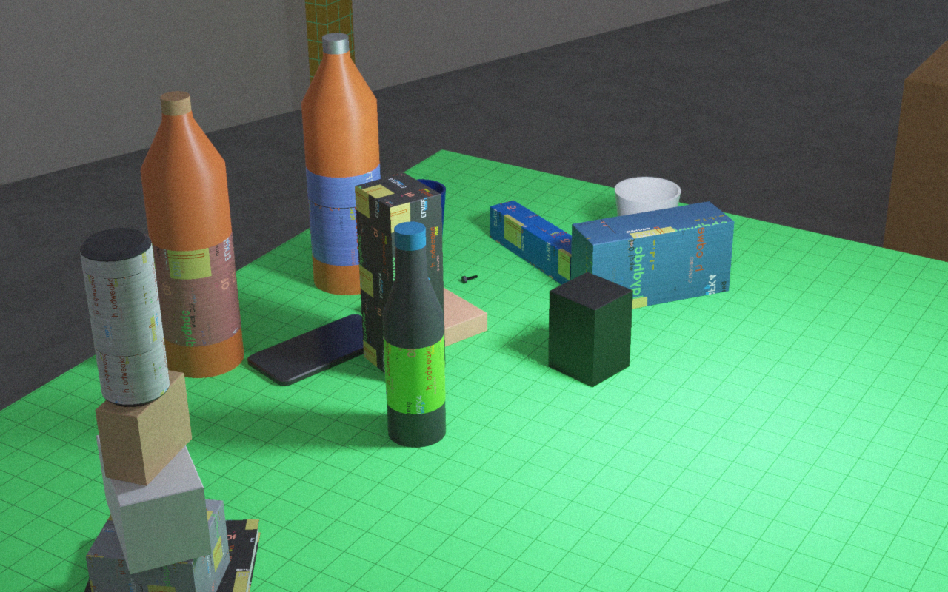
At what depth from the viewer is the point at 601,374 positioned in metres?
1.574

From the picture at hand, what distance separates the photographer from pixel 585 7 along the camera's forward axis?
5.193 metres

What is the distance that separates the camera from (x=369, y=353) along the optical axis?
63.85 inches

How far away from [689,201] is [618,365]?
2408 mm

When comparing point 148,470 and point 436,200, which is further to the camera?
point 436,200

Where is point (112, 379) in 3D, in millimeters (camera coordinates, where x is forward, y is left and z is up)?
(1127, 280, -65)

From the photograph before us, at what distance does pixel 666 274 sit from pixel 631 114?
113.37 inches

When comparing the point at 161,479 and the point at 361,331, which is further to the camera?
the point at 361,331

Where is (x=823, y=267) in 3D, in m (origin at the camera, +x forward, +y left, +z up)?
(1.822, -0.437, 0.036)

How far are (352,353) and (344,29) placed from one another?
2595mm

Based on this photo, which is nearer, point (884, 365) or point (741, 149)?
point (884, 365)

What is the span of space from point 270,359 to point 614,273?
41.0 cm

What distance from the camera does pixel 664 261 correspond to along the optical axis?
5.628ft

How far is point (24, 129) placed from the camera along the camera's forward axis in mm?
4084

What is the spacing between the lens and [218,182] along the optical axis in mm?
1520

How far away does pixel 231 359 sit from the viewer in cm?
161.0

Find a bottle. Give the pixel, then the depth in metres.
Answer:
[338,163], 1.691 metres

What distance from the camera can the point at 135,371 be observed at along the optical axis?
1123 mm
